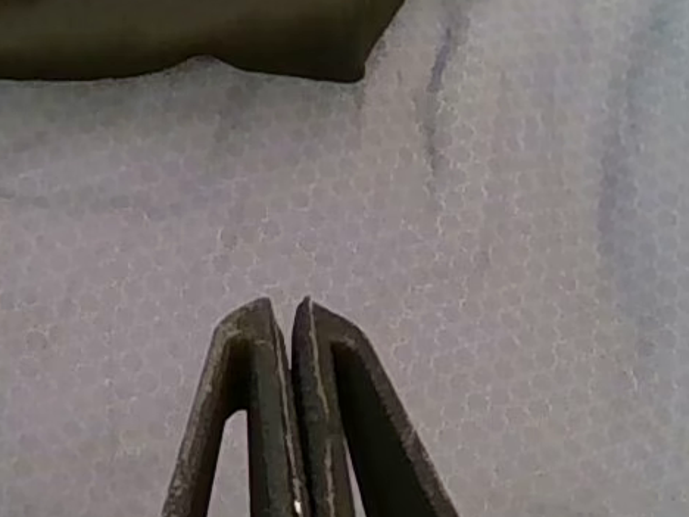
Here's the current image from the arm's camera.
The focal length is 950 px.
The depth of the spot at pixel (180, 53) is 31.5 cm.
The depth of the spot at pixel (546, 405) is 31.1 cm.
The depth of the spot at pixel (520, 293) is 32.3 cm.
